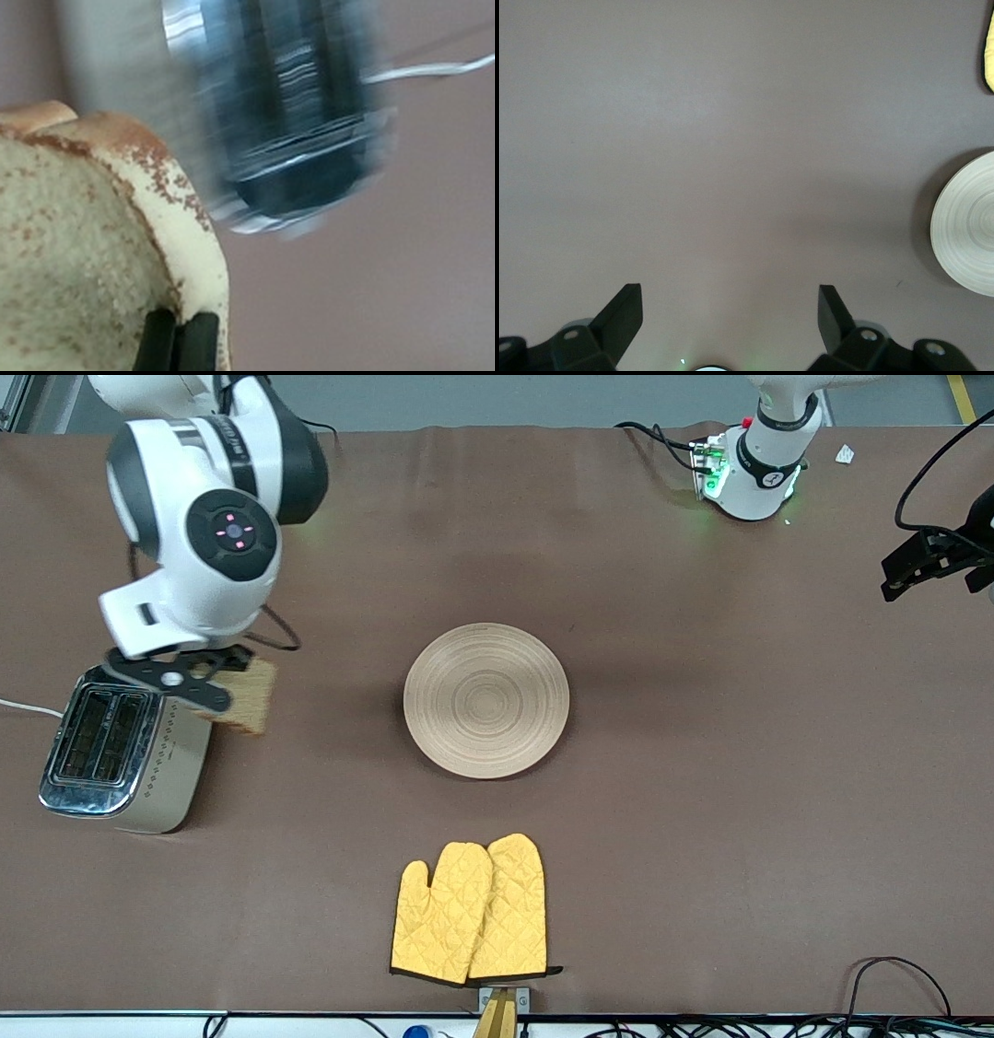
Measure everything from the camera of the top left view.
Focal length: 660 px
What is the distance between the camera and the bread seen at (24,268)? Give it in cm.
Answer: Estimated at 18.5 centimeters.
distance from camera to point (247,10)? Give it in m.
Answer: It's about 0.392 meters away.
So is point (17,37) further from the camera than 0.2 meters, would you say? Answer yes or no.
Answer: Yes
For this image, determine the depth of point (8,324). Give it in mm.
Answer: About 195 millimeters from the camera.
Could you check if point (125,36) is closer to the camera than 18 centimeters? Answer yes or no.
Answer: No
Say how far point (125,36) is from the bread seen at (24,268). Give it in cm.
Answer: That's roughly 25.2 centimeters.
